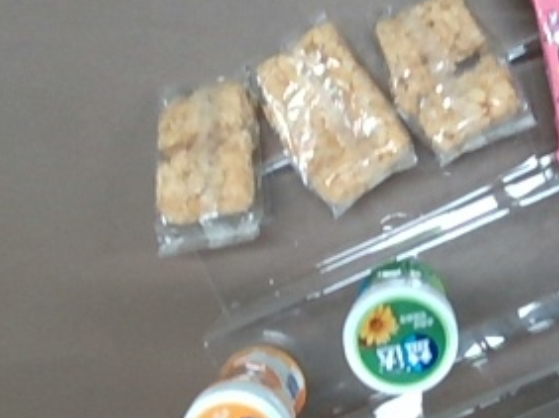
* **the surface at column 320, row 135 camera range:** 19.3 inches.
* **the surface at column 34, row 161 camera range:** 22.1 inches.
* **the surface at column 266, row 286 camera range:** 21.2 inches.
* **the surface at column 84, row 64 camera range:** 21.7 inches.
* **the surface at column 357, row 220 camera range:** 20.6 inches.
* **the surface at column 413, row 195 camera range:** 20.3 inches.
